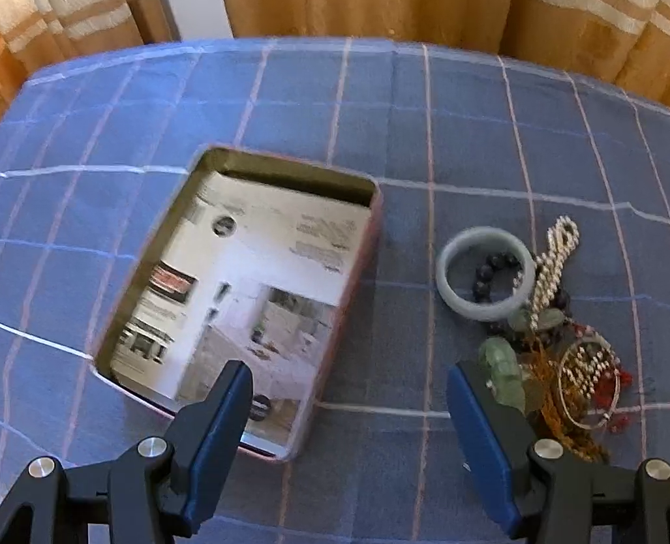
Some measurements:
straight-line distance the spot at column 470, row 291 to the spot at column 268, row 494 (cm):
20.4
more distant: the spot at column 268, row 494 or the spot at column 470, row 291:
spot at column 470, row 291
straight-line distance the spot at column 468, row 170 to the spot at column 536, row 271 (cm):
11.0
